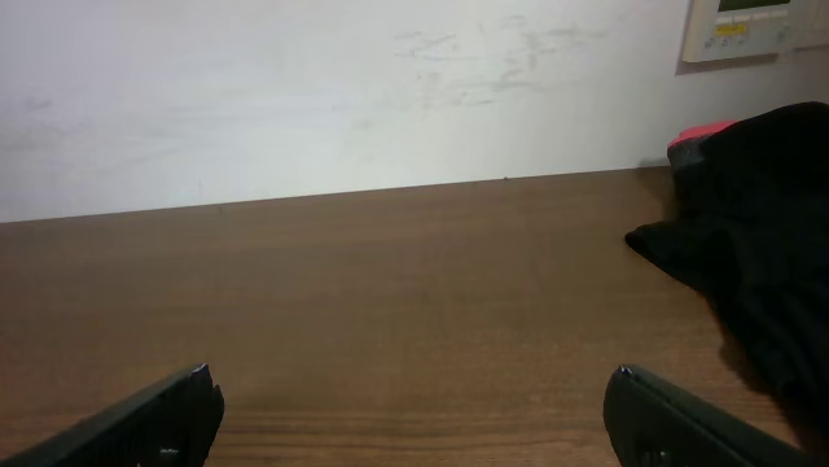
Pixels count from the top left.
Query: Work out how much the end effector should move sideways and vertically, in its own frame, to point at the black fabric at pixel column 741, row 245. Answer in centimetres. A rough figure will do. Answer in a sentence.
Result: To center the black fabric at pixel column 741, row 245 on the tool axis, the gripper moves 27 cm to the right and 8 cm down.
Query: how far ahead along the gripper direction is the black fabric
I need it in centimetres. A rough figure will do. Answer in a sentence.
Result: The remaining forward travel before the fingers are even with the black fabric is 24 cm.
